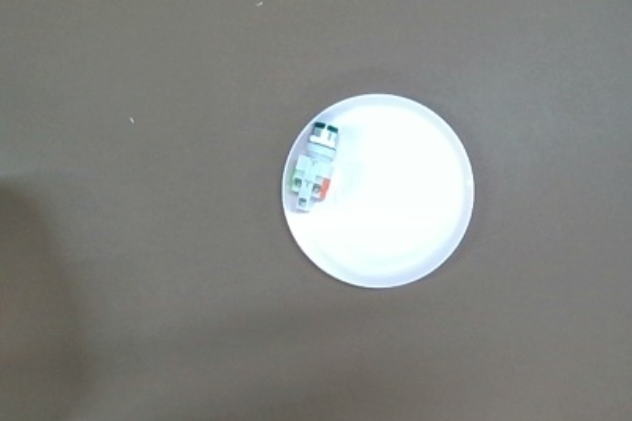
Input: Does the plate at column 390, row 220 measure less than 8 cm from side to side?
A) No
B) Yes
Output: A
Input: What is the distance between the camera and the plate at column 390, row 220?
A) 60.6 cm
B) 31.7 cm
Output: A
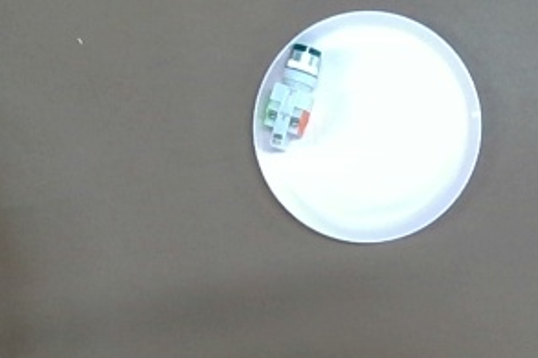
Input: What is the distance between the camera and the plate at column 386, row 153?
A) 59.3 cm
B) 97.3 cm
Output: A
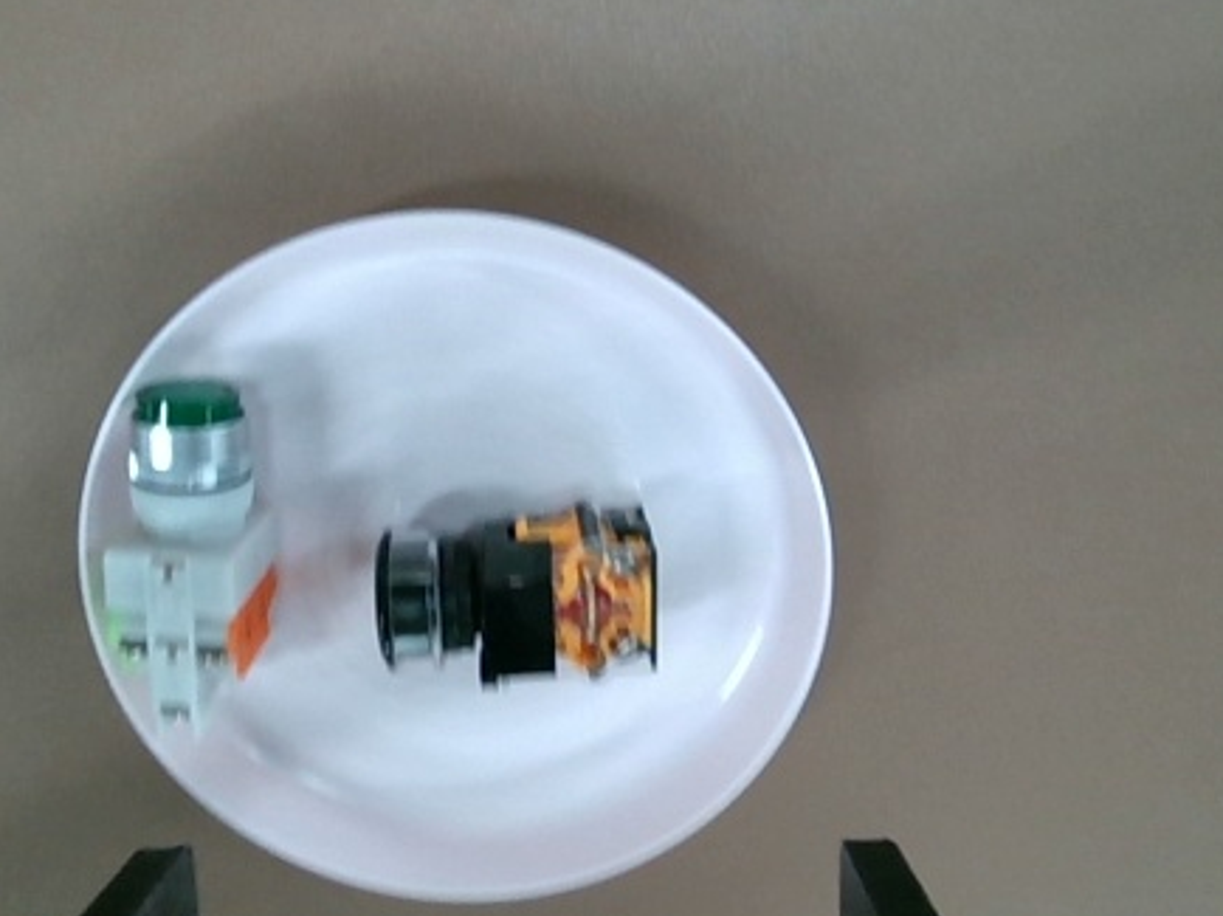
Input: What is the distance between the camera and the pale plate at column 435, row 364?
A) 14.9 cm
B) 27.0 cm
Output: B
